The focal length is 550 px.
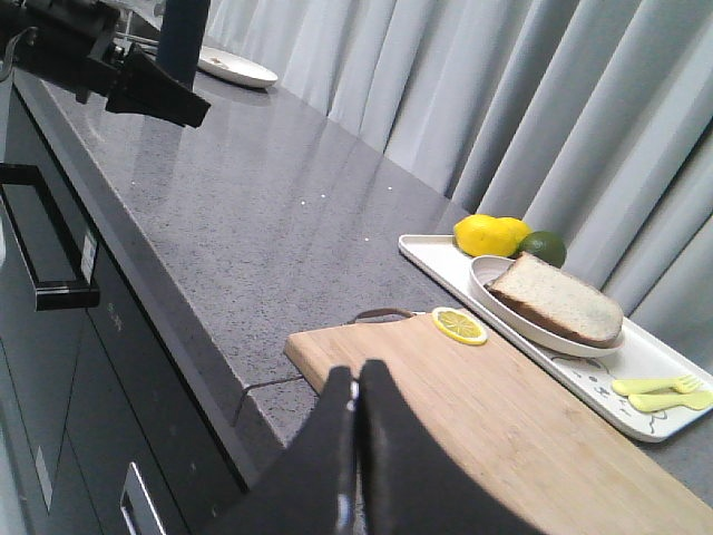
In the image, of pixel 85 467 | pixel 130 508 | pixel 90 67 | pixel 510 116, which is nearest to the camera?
pixel 90 67

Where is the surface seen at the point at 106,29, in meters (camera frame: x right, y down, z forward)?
(-0.173, -0.158, 0.388)

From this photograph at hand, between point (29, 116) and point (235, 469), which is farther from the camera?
point (29, 116)

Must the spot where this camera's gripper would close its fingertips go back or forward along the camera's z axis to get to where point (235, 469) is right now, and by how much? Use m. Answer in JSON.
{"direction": "forward", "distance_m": 0.292}

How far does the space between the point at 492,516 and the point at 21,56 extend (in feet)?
1.38

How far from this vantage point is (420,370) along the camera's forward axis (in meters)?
0.46

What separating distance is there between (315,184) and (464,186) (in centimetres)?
34.2

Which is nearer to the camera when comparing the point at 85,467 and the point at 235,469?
the point at 235,469

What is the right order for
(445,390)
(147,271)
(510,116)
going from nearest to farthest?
(445,390), (147,271), (510,116)

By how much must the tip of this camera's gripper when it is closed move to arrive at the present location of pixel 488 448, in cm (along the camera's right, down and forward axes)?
(9.4, 10.7, 27.8)

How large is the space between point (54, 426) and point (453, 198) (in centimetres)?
79.1

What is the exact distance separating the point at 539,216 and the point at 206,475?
68.0 centimetres

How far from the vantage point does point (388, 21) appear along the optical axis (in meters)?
1.19

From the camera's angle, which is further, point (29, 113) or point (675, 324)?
point (29, 113)

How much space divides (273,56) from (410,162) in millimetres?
606

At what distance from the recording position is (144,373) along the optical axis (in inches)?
21.89

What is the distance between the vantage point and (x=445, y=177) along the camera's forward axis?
1.08m

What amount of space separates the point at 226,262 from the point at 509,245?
16.59 inches

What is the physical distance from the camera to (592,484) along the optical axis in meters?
0.40

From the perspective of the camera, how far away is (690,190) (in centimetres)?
75.6

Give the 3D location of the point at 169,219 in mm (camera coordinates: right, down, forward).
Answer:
(-192, -37, 577)

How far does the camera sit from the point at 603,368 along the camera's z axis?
0.62 meters

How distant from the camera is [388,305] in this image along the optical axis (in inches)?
22.68

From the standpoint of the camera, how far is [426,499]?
0.216 feet

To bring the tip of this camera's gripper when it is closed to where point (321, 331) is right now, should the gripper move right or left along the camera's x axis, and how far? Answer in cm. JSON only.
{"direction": "left", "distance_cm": 2.9}

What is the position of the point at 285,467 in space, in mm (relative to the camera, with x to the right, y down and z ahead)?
(-9, 29, 75)

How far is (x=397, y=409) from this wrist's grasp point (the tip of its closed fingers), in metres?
0.03
